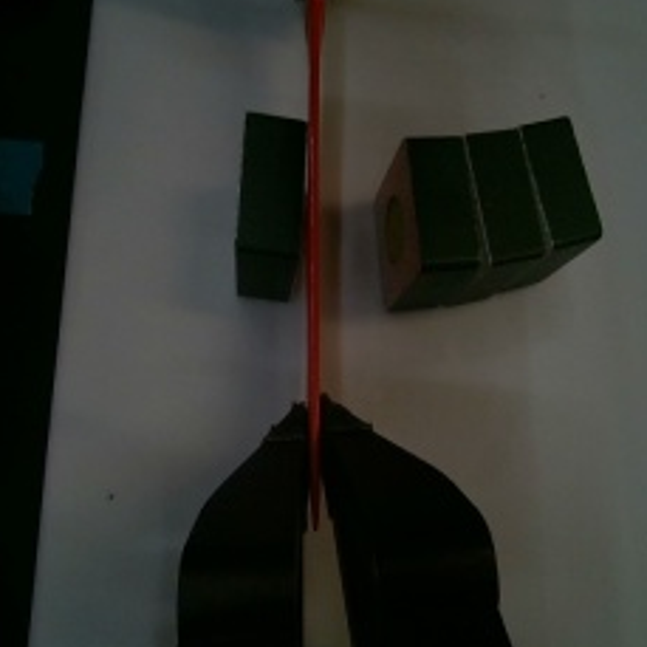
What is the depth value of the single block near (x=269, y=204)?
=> The camera is 120 mm from the single block near (x=269, y=204).
